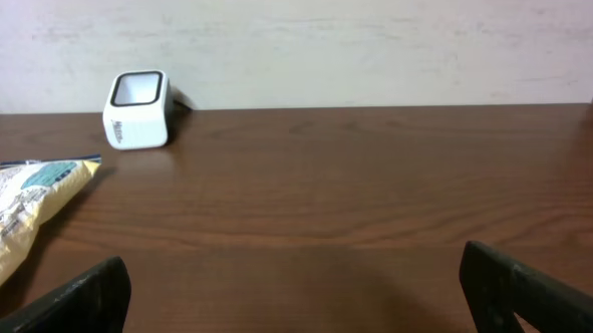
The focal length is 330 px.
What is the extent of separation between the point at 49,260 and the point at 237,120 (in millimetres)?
341

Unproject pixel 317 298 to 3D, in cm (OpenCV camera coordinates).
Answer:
(1.7, 10.9, 27.1)

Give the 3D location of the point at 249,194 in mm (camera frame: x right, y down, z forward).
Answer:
(-57, 33, 391)

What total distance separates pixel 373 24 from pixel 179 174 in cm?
39.2

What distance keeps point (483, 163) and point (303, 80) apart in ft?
1.040

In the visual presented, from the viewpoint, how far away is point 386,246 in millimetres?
319

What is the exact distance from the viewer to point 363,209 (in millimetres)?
366

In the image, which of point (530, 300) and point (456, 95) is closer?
point (530, 300)

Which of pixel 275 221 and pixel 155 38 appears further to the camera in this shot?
pixel 155 38

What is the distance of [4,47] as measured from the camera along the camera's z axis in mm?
544

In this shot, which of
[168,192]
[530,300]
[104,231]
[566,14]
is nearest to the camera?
[530,300]

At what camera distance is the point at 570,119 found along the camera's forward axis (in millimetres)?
558

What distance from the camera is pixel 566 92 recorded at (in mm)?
610

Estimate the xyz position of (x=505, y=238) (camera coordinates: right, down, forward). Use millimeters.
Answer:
(207, 71, 328)

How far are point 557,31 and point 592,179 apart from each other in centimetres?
28.7

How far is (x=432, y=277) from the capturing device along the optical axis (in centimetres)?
28.9

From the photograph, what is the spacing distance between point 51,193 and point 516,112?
705 mm

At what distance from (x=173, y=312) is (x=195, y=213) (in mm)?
122

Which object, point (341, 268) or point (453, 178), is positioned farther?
point (453, 178)

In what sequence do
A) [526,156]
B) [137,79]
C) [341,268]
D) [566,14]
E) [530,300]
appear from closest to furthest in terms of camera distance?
[530,300]
[341,268]
[526,156]
[137,79]
[566,14]

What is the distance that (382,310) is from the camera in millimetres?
263

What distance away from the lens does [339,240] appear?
1.073ft

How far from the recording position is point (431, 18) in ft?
1.759
